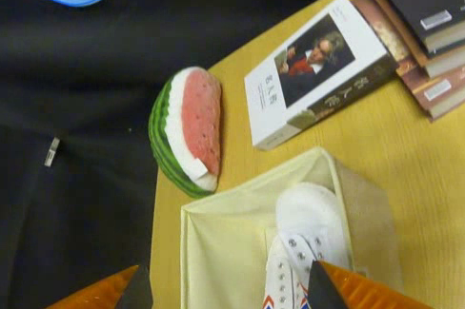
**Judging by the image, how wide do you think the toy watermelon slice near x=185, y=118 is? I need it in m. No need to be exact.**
Around 0.14 m

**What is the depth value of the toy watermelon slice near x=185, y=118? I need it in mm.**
Around 592 mm

